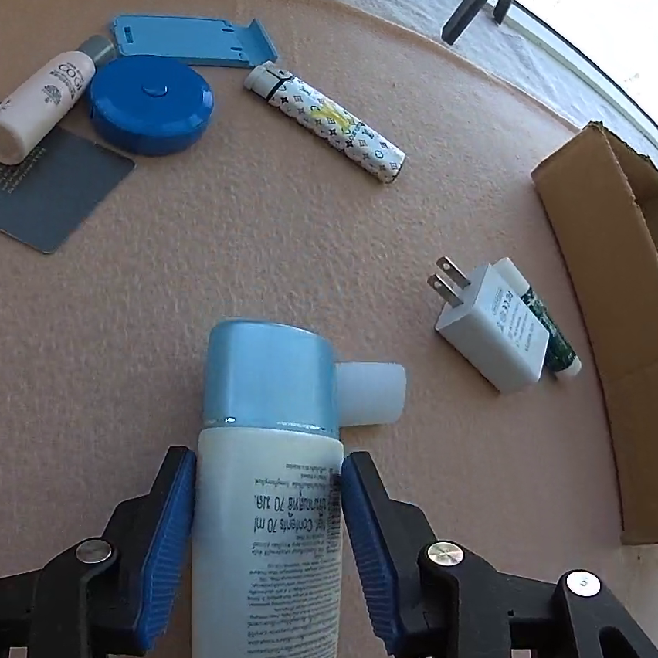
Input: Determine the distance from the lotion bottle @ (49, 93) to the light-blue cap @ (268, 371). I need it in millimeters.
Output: Around 122 millimeters
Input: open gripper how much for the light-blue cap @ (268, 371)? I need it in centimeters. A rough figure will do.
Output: Around 4 centimeters
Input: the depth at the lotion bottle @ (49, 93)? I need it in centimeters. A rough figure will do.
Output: Around 14 centimeters
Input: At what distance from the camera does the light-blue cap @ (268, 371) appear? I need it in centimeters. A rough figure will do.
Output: Around 12 centimeters
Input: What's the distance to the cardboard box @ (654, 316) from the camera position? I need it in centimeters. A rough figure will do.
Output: Around 19 centimeters
